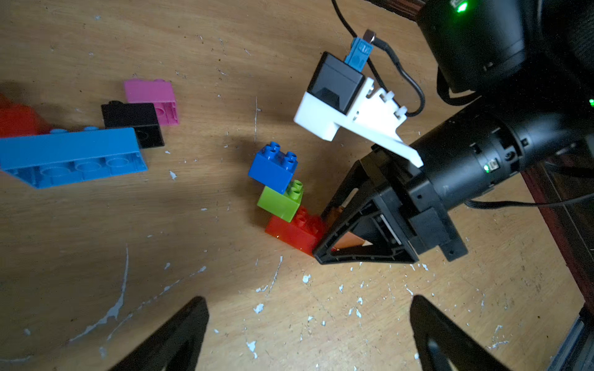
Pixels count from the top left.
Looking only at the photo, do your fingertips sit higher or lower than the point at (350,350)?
In the photo, the fingertips appear higher than the point at (350,350).

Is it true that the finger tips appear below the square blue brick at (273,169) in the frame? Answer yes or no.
Yes.

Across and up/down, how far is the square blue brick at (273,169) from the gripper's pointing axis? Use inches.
Move 0.9 inches left and 1.2 inches up.

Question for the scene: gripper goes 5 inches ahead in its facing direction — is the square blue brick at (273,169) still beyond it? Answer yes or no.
no

